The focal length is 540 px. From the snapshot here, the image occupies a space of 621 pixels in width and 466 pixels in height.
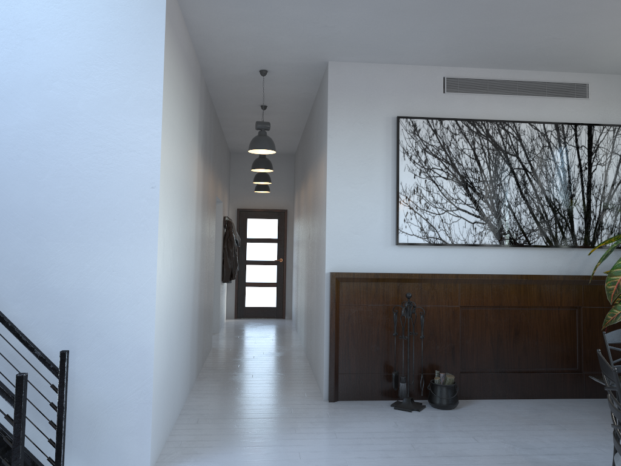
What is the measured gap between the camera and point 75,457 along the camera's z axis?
3.39 metres

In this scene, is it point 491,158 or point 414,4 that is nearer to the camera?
point 414,4

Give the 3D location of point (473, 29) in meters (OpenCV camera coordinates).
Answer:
(1.37, -1.53, 4.52)

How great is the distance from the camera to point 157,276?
355cm

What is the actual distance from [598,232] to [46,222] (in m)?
5.03

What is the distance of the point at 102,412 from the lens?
3423 millimetres

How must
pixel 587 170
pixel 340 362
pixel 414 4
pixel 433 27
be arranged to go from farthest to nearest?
pixel 587 170
pixel 340 362
pixel 433 27
pixel 414 4

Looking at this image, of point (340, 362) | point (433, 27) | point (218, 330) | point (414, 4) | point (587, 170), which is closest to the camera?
point (414, 4)

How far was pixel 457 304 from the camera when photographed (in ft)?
17.3

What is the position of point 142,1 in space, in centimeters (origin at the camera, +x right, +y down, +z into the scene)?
(-113, -141, 361)

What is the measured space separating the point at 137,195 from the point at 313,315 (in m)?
3.26

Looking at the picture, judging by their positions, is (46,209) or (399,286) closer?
(46,209)

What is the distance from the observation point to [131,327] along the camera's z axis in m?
3.47

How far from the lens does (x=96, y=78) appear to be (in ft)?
11.6

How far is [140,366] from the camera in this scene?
346 cm

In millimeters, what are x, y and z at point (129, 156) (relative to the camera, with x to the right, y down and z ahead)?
(-1192, -363, 3537)

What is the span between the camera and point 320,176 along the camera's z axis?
231 inches

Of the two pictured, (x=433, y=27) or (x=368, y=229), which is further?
(x=368, y=229)

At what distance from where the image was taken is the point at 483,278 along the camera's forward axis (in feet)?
17.3

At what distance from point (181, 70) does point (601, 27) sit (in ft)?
11.3

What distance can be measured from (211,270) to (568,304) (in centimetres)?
441

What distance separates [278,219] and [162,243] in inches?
283

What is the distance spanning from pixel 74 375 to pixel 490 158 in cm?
417
